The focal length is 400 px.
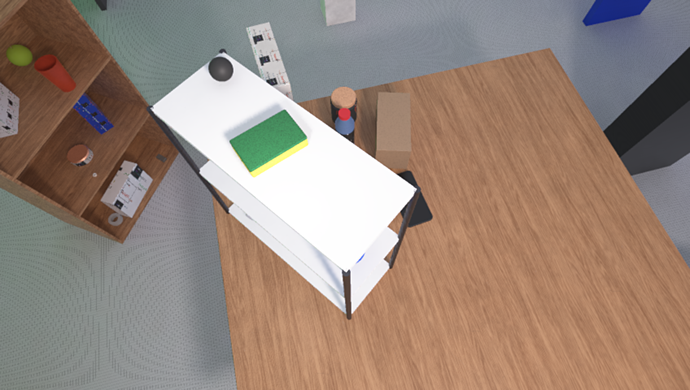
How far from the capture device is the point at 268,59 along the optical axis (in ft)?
2.825

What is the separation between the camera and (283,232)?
78.4 centimetres

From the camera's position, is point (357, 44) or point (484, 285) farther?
point (357, 44)

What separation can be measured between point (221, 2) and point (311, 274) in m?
2.106

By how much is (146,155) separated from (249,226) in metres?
1.226

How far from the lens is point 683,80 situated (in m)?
1.267

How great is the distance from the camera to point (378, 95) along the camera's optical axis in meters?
1.087

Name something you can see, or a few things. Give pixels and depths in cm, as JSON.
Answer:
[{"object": "ball", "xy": [220, 69], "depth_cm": 63.5}, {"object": "jar", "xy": [343, 101], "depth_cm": 107.6}, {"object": "box", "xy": [393, 129], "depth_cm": 104.0}, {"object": "sponge", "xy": [269, 143], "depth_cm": 58.6}]

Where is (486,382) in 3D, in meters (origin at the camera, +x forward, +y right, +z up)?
(0.873, 0.313, -0.413)

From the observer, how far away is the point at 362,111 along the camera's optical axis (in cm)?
118.1

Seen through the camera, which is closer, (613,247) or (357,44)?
(613,247)

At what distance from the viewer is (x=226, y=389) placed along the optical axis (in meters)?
1.529

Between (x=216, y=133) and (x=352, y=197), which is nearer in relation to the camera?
(x=352, y=197)

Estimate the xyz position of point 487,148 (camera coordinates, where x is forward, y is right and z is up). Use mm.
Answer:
(1121, 403, 132)

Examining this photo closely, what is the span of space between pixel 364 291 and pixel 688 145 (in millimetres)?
1653

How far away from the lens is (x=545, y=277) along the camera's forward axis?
3.171ft

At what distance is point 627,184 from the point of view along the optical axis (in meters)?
1.066

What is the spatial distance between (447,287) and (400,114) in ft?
1.506
